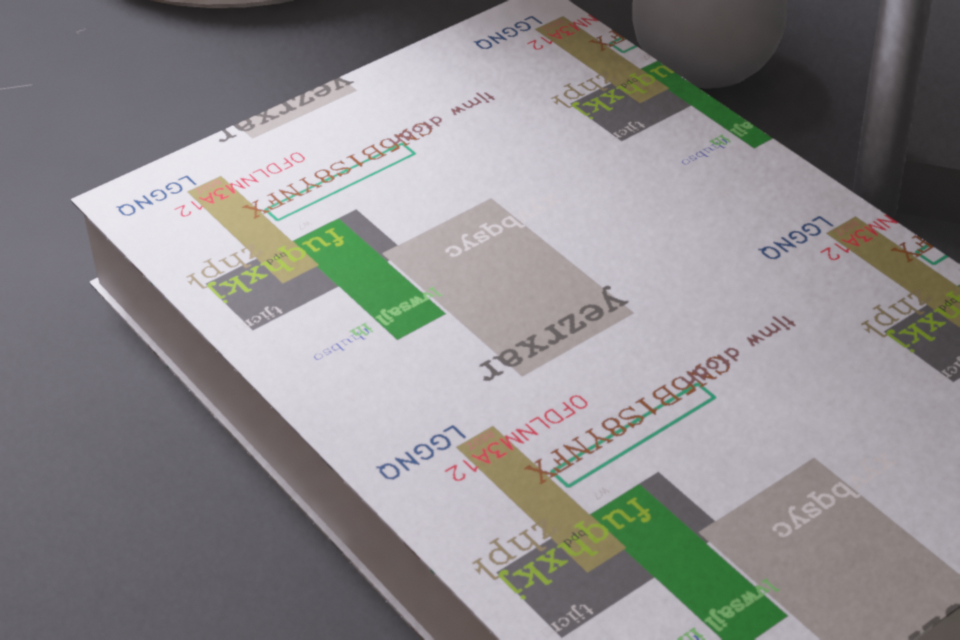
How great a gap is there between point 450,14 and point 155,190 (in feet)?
0.45

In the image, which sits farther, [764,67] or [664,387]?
[764,67]

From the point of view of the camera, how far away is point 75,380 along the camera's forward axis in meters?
0.45

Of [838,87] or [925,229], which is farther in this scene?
[838,87]

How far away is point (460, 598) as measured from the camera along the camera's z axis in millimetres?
361

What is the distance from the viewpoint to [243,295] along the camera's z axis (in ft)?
1.40

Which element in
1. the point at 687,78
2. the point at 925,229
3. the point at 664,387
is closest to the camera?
the point at 664,387

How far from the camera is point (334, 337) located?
0.41m

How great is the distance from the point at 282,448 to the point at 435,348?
0.04 metres

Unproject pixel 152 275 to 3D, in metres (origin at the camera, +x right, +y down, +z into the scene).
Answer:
(-0.076, -0.010, 0.432)

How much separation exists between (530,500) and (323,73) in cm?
19.9

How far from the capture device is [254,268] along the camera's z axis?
43.3 centimetres

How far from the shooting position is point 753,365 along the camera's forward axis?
15.97 inches

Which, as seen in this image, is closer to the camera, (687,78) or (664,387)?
(664,387)

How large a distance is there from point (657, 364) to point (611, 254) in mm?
38

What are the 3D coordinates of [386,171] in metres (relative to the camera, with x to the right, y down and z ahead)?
(-0.023, -0.037, 0.458)

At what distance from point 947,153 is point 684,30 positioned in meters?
0.08

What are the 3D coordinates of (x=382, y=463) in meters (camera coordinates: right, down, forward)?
(-0.020, 0.030, 0.387)

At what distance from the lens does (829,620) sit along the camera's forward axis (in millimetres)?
355

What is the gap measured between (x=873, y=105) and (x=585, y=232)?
0.269 feet

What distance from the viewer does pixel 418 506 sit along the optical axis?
0.38m

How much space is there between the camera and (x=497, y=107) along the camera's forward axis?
0.48 metres

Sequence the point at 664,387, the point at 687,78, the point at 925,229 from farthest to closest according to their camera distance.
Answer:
the point at 687,78, the point at 925,229, the point at 664,387
